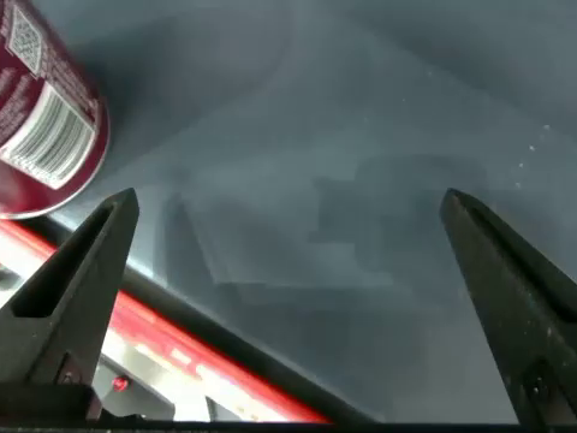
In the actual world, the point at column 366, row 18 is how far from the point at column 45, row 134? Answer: The distance separating the point at column 366, row 18 and the point at column 45, row 134 is roughly 5.4 in.
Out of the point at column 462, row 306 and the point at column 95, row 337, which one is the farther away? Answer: Of the point at column 462, row 306 and the point at column 95, row 337, the more distant from the viewpoint is the point at column 462, row 306.
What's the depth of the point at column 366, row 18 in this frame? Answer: The point at column 366, row 18 appears at a camera distance of 6.8 in.
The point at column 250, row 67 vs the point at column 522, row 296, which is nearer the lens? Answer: For the point at column 250, row 67 versus the point at column 522, row 296, closer to the camera is the point at column 522, row 296.
